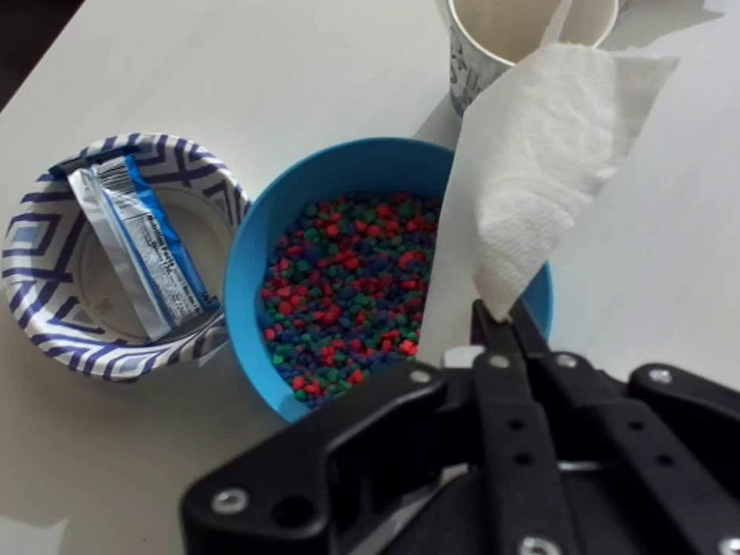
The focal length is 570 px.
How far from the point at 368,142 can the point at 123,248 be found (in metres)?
0.150

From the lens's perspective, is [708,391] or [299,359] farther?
[299,359]

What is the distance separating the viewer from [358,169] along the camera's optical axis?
329 mm

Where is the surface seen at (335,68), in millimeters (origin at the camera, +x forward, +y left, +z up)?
(422, 25, 155)

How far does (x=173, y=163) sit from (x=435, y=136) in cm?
17.9

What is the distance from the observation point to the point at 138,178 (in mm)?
342

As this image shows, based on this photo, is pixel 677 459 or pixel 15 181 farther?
pixel 15 181

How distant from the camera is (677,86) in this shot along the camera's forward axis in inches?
16.56

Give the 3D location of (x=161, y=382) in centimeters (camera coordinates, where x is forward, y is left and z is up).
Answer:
(35.6, 12.9, -6.5)

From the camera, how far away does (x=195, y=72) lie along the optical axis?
42.1 centimetres

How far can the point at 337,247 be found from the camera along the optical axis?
0.335m

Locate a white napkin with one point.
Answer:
(547,147)

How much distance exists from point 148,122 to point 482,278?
0.336m

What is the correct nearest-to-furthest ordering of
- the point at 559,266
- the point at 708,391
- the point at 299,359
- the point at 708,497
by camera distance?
the point at 708,497 → the point at 708,391 → the point at 299,359 → the point at 559,266

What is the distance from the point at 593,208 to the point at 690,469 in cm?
34.0

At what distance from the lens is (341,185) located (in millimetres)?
334

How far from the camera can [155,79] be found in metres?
0.419

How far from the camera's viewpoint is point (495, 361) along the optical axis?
12.5 cm
